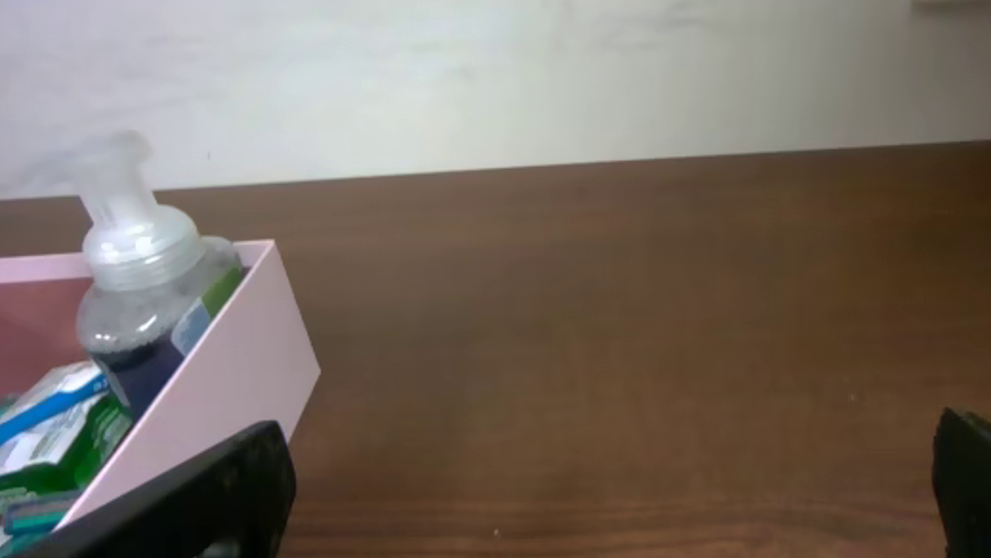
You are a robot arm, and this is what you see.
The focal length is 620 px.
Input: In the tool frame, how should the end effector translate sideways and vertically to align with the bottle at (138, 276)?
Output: Left by 0.190 meters; down by 0.055 meters.
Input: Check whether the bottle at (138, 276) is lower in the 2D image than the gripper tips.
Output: No.
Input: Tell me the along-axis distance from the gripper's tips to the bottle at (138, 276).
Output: 0.153 meters.
